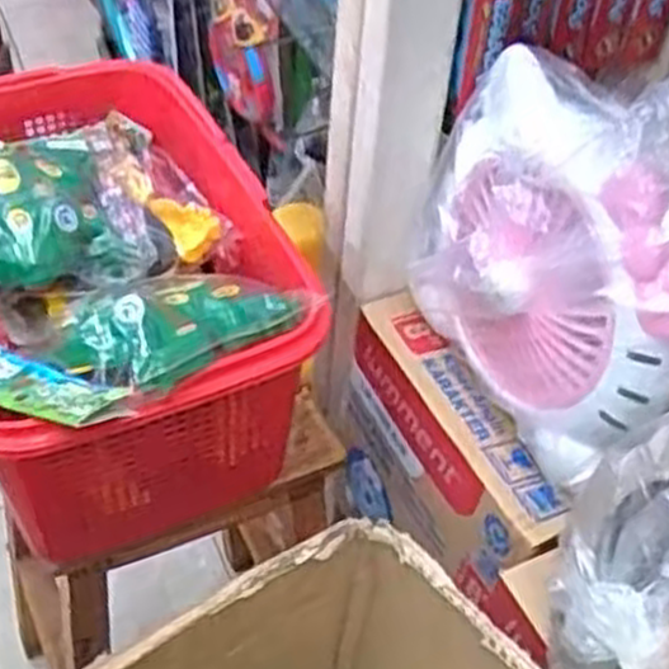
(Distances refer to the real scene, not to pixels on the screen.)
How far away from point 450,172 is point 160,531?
0.38 meters

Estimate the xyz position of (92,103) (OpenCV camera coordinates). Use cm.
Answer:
(-21.5, -20.5, 91.3)

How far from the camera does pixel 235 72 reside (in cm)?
127.3

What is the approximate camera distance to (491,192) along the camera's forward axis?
0.70m

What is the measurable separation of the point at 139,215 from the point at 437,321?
258mm

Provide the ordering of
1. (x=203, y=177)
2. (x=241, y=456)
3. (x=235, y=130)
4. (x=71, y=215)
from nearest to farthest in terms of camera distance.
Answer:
(x=71, y=215), (x=241, y=456), (x=203, y=177), (x=235, y=130)

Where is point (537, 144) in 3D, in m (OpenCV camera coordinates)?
(0.134, -0.125, 0.677)

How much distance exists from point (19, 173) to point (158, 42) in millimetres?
583

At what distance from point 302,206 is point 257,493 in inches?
13.62

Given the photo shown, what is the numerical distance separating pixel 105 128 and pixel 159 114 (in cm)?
5.2

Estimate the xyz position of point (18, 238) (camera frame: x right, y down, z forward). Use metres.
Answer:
(-0.232, -0.071, 0.751)

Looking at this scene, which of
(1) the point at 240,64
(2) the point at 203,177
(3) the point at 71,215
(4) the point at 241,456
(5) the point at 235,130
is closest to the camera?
(3) the point at 71,215

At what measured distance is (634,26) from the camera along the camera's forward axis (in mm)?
863

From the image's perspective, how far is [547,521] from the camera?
2.386 ft

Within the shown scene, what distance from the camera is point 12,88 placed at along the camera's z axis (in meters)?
0.90

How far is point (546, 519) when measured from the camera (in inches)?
28.73

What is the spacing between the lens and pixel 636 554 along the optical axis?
1.866 ft

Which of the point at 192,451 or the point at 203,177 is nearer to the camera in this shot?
the point at 192,451

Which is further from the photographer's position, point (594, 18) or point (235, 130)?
point (235, 130)

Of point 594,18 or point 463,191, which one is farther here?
point 594,18

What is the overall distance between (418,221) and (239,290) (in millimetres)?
164

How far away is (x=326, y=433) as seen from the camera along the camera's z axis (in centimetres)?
94.3

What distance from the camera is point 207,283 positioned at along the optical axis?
2.459 ft
